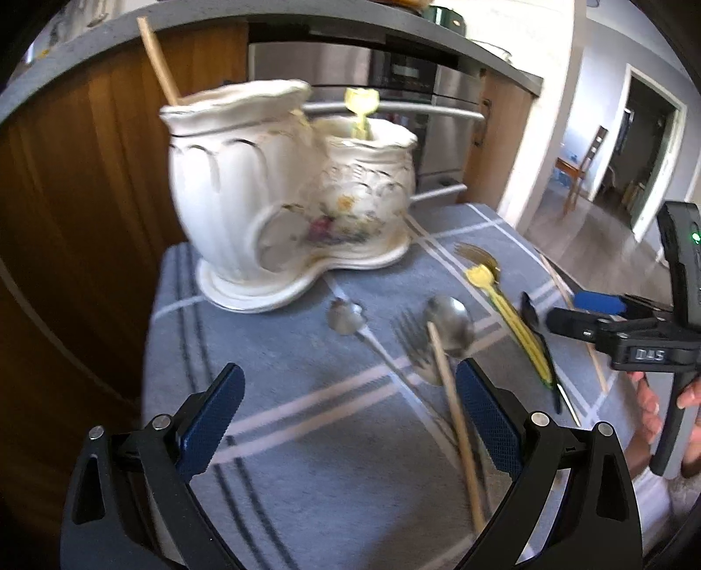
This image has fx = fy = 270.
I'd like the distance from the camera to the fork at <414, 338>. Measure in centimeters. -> Its depth is about 19.4cm.
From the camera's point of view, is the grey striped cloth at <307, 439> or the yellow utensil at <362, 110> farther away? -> The yellow utensil, by depth.
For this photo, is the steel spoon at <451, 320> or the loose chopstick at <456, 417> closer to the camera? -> That's the loose chopstick.
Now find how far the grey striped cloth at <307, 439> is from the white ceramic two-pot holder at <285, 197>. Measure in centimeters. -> About 13.5cm apart.
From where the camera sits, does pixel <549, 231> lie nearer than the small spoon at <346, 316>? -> No
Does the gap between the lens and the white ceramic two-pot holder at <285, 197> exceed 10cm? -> Yes
